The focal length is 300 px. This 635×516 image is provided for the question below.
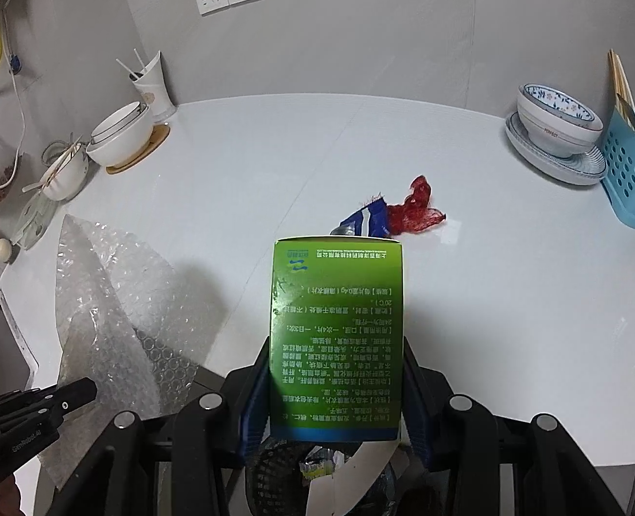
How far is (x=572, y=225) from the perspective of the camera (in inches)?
11.25

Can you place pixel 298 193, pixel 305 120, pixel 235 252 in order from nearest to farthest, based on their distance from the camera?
pixel 235 252 < pixel 298 193 < pixel 305 120

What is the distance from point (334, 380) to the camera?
9.3cm

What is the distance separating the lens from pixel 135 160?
1.821ft

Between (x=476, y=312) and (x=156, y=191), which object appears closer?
(x=476, y=312)

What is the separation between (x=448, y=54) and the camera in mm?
397

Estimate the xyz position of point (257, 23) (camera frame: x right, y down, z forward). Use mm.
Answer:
(-132, -479, 466)

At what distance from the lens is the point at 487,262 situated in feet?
0.915

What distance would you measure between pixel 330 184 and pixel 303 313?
0.308m

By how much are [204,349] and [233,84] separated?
0.620 m

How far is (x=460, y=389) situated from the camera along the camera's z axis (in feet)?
0.701

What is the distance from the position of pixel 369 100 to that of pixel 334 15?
7.40 inches

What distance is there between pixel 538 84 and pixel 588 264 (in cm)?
33.7

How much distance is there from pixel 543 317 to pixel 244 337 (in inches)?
11.73

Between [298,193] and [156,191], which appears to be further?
[156,191]

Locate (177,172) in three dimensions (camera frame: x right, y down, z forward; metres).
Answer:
(-0.252, -0.155, 0.484)

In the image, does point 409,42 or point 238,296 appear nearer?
point 238,296

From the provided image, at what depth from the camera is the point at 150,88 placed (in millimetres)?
602

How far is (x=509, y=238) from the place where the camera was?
0.958 feet

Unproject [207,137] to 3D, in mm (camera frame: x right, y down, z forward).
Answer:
(-224, -242, 541)

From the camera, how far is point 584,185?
0.991 feet

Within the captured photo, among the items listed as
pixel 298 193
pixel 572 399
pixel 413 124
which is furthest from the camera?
pixel 413 124

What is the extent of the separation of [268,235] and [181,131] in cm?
44.2
